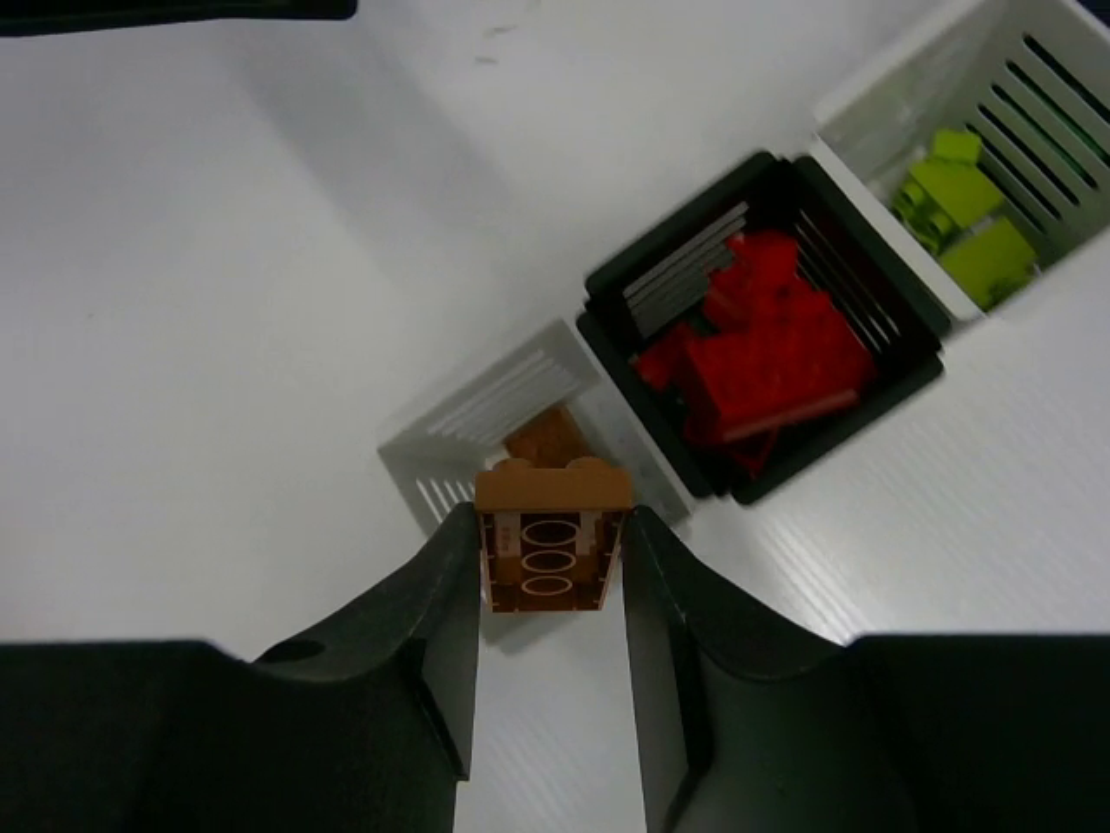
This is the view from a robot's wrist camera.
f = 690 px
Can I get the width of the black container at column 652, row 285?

Approximately 86mm.

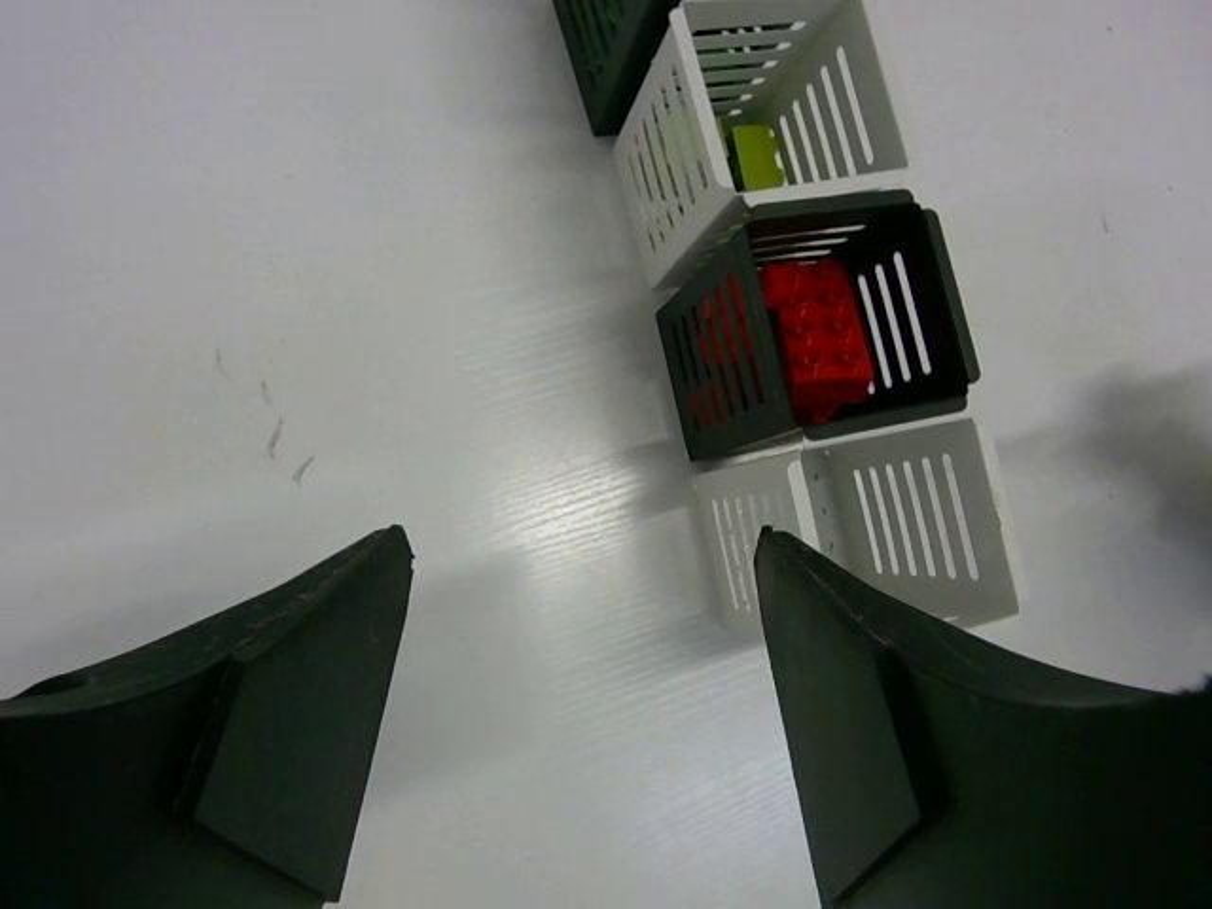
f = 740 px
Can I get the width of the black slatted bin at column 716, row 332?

Approximately 85mm.

